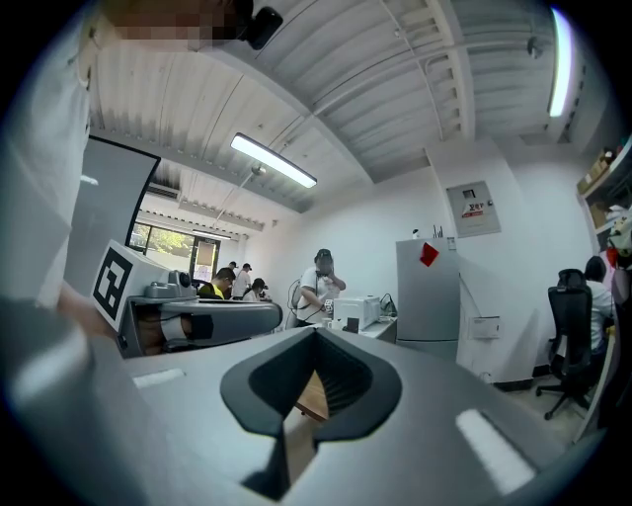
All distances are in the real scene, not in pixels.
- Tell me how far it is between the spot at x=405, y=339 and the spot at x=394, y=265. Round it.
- 3 ft
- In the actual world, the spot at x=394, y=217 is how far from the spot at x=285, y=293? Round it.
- 8 ft
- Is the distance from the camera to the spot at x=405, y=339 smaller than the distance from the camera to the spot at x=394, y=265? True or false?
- true
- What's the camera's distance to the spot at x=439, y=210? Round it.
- 5 ft
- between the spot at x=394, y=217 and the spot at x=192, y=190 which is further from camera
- the spot at x=192, y=190
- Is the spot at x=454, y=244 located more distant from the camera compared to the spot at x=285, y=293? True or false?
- false
